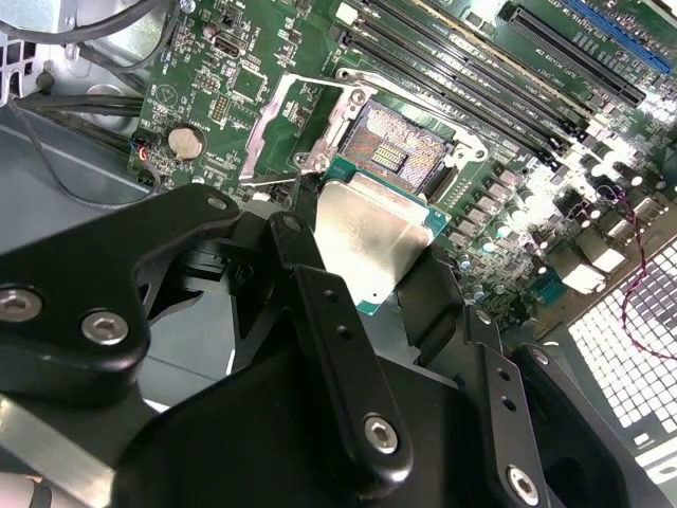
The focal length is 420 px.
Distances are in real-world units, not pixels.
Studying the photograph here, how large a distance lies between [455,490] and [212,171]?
23.9cm

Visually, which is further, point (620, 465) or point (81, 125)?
point (81, 125)

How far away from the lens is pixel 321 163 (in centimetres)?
25.5

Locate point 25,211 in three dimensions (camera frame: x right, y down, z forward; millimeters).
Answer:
(-158, -20, 210)

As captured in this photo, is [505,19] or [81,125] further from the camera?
[81,125]

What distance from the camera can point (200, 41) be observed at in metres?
0.22

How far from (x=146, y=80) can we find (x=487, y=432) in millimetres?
262

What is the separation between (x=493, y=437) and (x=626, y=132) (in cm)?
24.3

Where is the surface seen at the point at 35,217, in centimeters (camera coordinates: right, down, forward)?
(-15.3, -1.7, 21.0)

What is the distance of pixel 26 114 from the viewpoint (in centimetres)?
25.3

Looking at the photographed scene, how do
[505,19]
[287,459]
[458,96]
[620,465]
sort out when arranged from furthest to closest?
[458,96], [505,19], [620,465], [287,459]

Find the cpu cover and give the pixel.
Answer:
[267,131]

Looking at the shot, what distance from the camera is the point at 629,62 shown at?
0.22 metres

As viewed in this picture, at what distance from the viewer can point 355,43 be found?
0.718 ft

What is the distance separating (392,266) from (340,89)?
0.416ft

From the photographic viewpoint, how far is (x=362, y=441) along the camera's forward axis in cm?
6.1

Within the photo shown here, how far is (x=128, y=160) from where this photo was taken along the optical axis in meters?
0.27

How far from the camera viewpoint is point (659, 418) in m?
0.21
